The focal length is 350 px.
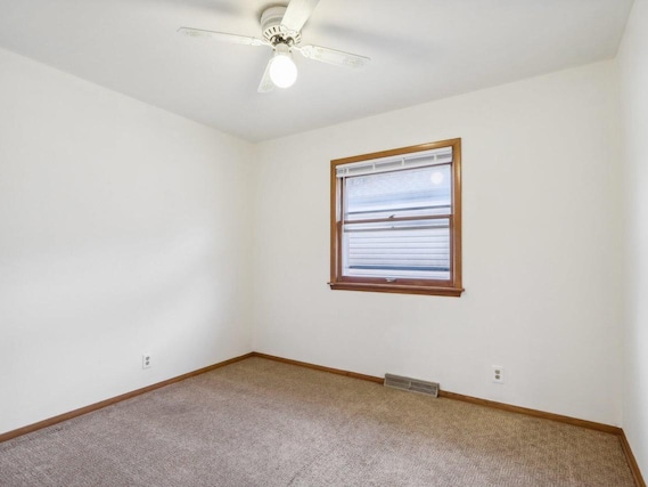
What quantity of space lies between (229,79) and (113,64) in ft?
2.59

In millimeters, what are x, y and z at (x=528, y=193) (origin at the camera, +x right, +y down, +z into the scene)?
(1532, -375, 2611)

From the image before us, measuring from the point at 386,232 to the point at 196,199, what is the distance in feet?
6.31

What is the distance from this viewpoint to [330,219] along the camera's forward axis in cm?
358

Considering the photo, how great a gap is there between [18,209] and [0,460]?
1522mm

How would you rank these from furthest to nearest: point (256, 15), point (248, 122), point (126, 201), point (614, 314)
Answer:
point (248, 122) > point (126, 201) > point (614, 314) > point (256, 15)

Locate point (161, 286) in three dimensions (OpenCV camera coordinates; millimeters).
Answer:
(-1488, 395, 3159)

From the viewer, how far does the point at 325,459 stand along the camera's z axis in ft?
6.69

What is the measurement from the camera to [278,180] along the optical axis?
3966mm

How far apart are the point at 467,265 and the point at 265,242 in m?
2.21

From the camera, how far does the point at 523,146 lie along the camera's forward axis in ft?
8.67

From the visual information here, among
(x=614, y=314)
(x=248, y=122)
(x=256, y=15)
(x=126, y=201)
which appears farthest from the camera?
(x=248, y=122)

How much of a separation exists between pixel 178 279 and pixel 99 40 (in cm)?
198

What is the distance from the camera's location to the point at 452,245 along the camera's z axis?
2957 mm

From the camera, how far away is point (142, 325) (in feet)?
9.86

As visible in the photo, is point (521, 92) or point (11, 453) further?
point (521, 92)

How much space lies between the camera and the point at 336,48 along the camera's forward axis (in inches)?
89.2

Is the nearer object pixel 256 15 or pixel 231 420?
pixel 256 15

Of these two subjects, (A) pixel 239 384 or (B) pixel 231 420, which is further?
(A) pixel 239 384

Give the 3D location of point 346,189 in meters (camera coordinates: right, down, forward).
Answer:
(0.24, -0.56, 3.61)

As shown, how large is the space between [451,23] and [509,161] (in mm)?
1167

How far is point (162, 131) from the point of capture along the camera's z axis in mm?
3198

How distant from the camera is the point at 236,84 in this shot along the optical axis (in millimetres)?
2703
